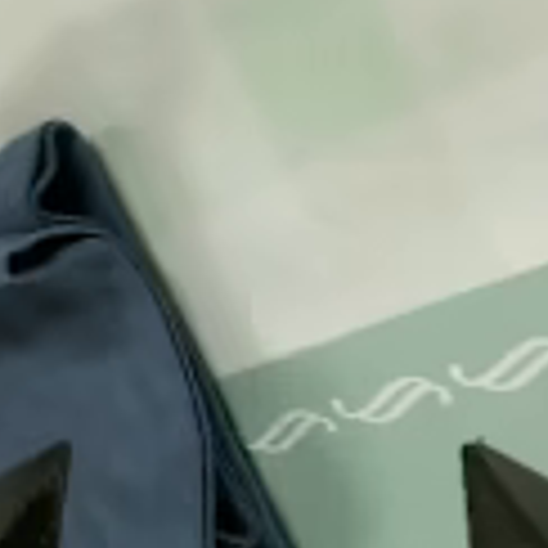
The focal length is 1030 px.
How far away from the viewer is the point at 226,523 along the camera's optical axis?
0.307 m

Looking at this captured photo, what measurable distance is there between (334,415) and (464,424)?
37 mm

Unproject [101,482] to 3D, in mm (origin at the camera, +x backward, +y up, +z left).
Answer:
(-322, -65, 54)

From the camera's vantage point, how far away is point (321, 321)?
10.41 inches

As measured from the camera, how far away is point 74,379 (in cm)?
31.0

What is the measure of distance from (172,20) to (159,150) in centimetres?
3.6

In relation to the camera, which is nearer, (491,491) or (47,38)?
(491,491)

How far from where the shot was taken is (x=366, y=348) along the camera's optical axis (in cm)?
26.0

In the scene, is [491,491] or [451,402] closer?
[491,491]

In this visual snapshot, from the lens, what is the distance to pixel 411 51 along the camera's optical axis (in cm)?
22.5

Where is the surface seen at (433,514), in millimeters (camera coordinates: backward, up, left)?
(-266, -62, -41)

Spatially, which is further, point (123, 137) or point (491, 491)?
point (123, 137)

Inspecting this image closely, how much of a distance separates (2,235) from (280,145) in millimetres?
93

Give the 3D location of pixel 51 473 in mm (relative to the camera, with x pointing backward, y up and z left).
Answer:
(-180, -35, 39)

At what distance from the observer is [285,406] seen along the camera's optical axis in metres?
0.282

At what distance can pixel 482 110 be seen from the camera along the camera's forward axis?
0.727 feet

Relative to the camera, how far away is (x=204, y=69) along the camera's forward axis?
0.256 m

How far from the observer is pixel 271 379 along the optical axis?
280 millimetres

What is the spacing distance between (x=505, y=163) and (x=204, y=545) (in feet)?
0.502

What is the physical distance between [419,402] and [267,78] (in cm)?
8.8

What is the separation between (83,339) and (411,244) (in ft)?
0.361
